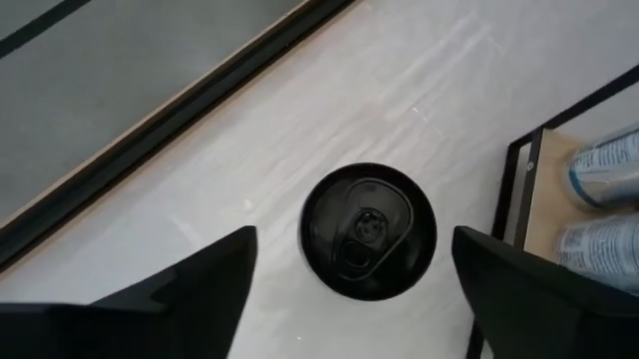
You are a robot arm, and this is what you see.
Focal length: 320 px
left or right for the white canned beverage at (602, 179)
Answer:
right
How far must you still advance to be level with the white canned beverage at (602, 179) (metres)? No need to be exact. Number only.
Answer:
0.10
